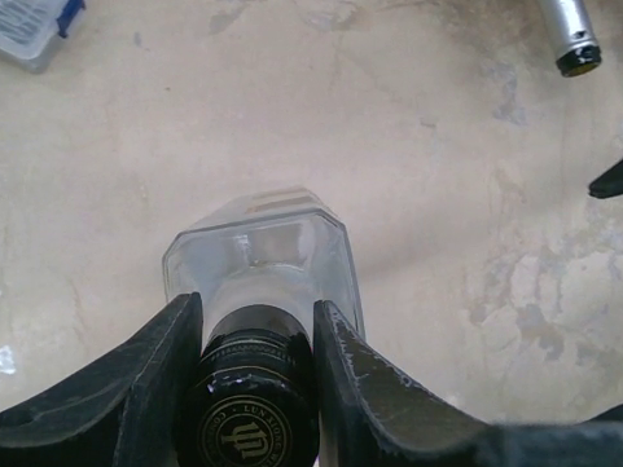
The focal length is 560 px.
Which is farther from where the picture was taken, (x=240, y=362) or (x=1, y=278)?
(x=1, y=278)

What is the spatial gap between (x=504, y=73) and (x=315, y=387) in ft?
1.465

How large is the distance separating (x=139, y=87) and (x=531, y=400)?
370 mm

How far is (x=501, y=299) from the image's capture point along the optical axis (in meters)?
0.438

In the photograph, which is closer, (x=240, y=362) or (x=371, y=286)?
(x=240, y=362)

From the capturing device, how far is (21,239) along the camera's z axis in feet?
1.149

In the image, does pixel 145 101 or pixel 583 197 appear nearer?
pixel 145 101

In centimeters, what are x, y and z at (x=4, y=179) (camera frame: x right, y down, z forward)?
(-20.0, -3.5, 35.2)

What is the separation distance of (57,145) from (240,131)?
12.5 cm

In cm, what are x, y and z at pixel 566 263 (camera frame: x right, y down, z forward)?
(20.5, 2.4, 45.8)

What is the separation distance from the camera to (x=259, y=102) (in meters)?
0.409

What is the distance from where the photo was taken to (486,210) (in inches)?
17.58

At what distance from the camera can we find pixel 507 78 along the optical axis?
18.56 inches

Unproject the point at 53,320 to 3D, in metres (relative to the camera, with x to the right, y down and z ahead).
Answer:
(-0.164, 0.055, 0.349)

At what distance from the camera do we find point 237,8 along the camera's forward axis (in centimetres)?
41.6

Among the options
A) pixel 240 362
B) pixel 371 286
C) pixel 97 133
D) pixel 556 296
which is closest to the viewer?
pixel 240 362

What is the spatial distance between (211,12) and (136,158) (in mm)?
127

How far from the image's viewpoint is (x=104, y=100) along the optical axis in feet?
1.241

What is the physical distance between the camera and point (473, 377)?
0.421 meters

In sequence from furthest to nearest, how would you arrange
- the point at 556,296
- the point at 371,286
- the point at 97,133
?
1. the point at 556,296
2. the point at 371,286
3. the point at 97,133

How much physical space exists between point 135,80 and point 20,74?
2.99 inches

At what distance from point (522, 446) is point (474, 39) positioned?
1.594ft

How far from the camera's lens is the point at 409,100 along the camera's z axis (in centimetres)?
44.3
